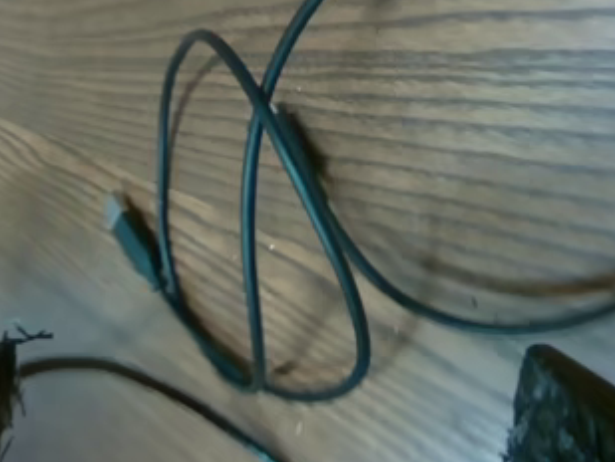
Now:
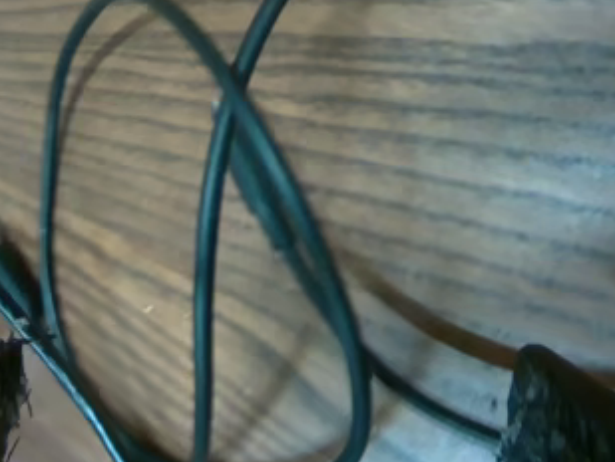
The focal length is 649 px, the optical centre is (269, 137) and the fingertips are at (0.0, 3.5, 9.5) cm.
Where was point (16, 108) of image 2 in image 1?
[133, 115]
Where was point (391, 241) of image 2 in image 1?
[402, 194]
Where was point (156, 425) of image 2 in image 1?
[243, 343]
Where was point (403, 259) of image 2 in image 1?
[411, 205]
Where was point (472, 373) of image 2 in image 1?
[463, 285]
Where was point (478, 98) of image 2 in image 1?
[455, 90]
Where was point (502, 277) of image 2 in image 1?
[478, 213]
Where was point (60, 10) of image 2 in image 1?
[163, 40]
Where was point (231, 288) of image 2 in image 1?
[293, 236]
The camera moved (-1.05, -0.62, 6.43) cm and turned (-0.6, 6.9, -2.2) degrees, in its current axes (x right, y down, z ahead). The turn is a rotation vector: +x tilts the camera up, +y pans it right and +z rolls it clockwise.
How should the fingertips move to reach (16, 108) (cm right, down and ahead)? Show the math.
Same point in image 1: (133, 115)
Lens distortion: small
With the camera's turn undone = (133, 115) rotated by (0.6, -6.9, 2.2) degrees = (50, 100)
Parallax in x = 50 - 16 = 34 px
Pixels from centre = 50 - 269 = -219 px
Depth = (focal length * move right - pixels from centre * move ahead) / parallax = (649 * (-1.05) - (-219) * 6.43) / 34 = (-681.45 - (-1408.17)) / 34 = 726.72 / 34 = 21.4 cm
Right of the camera = (x - centre x) * depth / focal length = (16 - 269) * 21.4 / 649 = -8.3 cm
Down from the camera = (y - centre y) * depth / focal length = (108 - 137) * 21.4 / 649 = -1.0 cm
From the fingertips = (right, down, depth) - fingertips = (-8.3, -1.0, 21.4) - (0.0, 3.5, 9.5) = (-8.3, -4.5, 11.9) cm
Between the fingers? no
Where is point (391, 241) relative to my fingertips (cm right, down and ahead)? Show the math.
Same point in image 1: (402, 194)
Lens distortion: small
With the camera's turn undone = (402, 194) rotated by (0.6, -6.9, 2.2) degrees = (320, 190)
Parallax in x = 320 - 391 = -71 px
Pixels from centre = 320 - 269 = 51 px
Depth = (focal length * move right - pixels from centre * move ahead) / parallax = (649 * (-1.05) - 51 * 6.43) / (-71) = (-681.45 - 327.93) / (-71) = -1009.38 / (-71) = 14.2 cm
Right of the camera = (x - centre x) * depth / focal length = (391 - 269) * 14.2 / 649 = 2.7 cm
Down from the camera = (y - centre y) * depth / focal length = (241 - 137) * 14.2 / 649 = 2.3 cm
From the fingertips = (right, down, depth) - fingertips = (2.7, 2.3, 14.2) - (0.0, 3.5, 9.5) = (2.7, -1.2, 4.7) cm
Between the fingers? no
